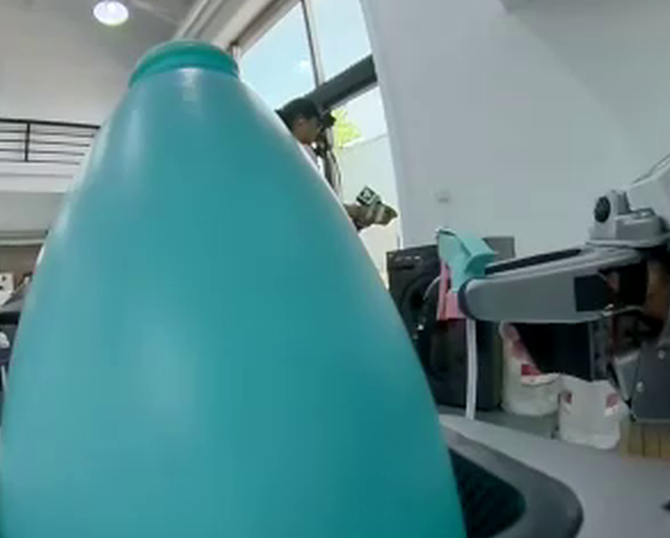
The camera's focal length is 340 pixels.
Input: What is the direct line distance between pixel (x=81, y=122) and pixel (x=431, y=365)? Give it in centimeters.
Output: roughly 620.7 centimeters
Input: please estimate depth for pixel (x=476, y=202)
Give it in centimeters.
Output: roughly 242.6 centimeters
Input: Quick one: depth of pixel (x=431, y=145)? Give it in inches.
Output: roughly 102.2 inches
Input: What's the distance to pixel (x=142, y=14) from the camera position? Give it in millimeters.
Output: roughly 4250 millimeters
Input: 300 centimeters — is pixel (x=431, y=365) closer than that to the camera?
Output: yes
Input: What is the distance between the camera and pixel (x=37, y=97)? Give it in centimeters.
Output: roughly 390.3 centimeters
